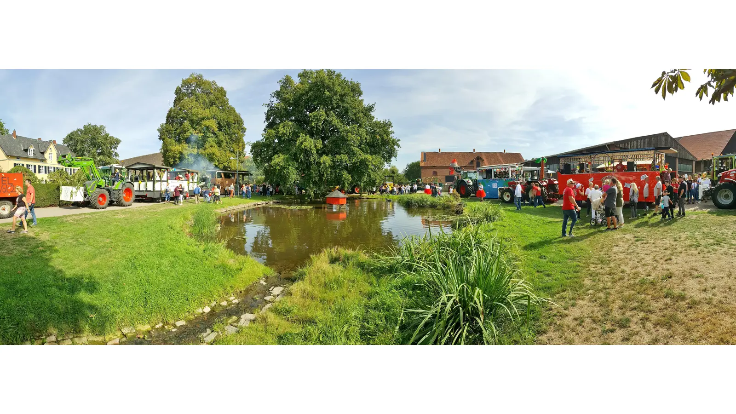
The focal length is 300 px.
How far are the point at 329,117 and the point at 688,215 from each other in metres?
25.3

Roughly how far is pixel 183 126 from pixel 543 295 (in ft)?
99.6

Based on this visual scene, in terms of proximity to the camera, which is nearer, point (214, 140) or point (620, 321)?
point (620, 321)

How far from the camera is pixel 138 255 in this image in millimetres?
7188

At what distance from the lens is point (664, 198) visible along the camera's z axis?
9.21 m

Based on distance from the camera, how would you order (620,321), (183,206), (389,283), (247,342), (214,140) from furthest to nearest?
(214,140)
(183,206)
(389,283)
(247,342)
(620,321)

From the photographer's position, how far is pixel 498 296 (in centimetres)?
452

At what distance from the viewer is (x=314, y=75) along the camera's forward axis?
30000 millimetres

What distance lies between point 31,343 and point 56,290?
3.07 ft

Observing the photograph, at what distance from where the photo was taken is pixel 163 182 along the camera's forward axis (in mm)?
19172

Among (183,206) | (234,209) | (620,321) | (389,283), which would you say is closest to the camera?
(620,321)

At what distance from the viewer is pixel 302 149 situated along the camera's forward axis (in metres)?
28.2

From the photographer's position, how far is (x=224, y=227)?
15.8 meters

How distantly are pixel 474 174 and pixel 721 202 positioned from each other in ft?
50.7

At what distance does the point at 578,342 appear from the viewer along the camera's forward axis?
3857mm

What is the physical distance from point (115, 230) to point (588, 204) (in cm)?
1482

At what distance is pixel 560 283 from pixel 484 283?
1.72m

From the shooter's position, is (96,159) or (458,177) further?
(458,177)

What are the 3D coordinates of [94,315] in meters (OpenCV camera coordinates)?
(-4.81, 1.92, 5.37)

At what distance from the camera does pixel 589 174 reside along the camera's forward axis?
12633 mm

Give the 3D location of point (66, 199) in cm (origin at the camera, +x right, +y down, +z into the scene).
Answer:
(-925, -22, 936)

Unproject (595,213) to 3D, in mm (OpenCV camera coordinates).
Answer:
(7375, 216, 9852)

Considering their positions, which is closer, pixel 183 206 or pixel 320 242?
pixel 320 242
